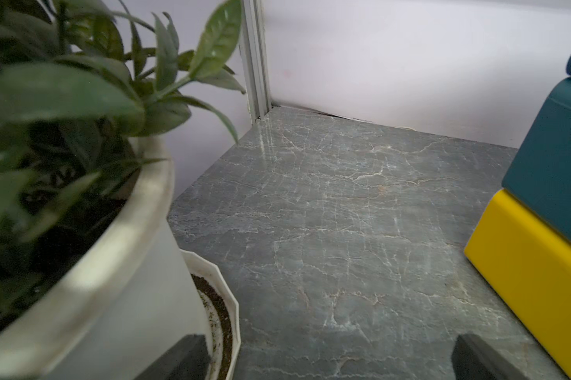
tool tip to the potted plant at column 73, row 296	74 millimeters
